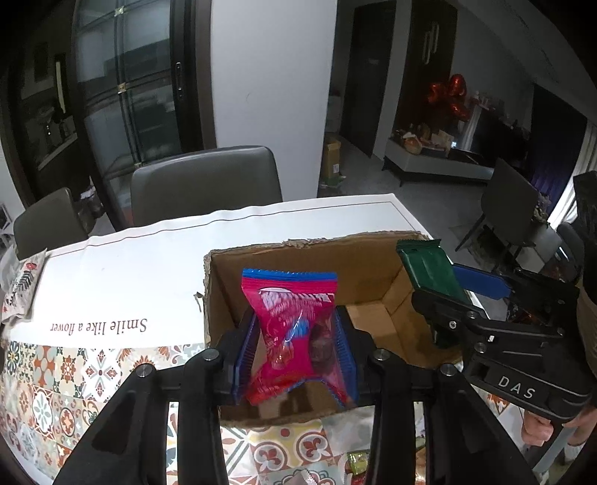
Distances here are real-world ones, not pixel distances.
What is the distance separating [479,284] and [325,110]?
123.1 cm

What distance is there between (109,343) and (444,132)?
2.931 meters

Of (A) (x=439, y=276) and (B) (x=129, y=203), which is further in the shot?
(B) (x=129, y=203)

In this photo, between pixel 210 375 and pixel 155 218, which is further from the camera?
pixel 155 218

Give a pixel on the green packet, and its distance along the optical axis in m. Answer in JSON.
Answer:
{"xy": [429, 269], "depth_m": 0.149}

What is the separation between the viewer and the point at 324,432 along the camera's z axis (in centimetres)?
21.3

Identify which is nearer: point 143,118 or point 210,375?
point 210,375

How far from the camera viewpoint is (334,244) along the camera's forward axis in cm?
21.9

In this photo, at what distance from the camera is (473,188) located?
2396mm

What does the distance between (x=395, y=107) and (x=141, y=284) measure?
252.8 centimetres

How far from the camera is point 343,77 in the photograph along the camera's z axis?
2.549 m

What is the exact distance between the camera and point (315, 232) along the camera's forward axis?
1.488ft

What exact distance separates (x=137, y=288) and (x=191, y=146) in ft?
3.400

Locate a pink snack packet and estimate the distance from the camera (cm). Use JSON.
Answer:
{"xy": [291, 317], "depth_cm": 10.3}

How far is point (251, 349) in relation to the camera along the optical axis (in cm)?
9.1

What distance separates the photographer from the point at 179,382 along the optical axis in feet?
0.216

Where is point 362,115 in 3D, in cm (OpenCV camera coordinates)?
(86.6, -178.2, 249.1)

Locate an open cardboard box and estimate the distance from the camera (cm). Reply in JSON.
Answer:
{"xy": [299, 257], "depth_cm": 22.1}

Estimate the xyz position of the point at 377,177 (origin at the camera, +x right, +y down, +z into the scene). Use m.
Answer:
(0.857, -0.802, 2.201)

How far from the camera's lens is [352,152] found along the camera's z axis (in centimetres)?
262.0
